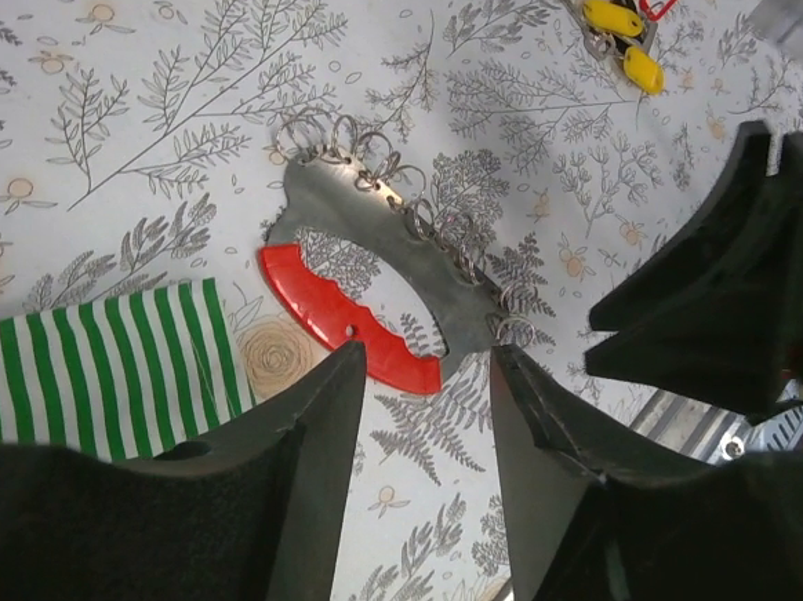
Is the striped cloth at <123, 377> still farther away than 70 mm along the line the tool tip is pointing?
Nope
What lateral offset separates the striped cloth from the gripper's fingertips? Use a full sentence.
Centering the tool tip on the striped cloth calls for a sideways translation of 127 mm left.
Does the TCP fall short of the red curved tag at <313, 299> after 100 mm along its heading?
Nope
how much left or right till im lined up with the red curved tag at <313, 299>
Use a full sentence.
I need to move sideways to line up with the red curved tag at <313, 299>, and the move is 57 mm left.
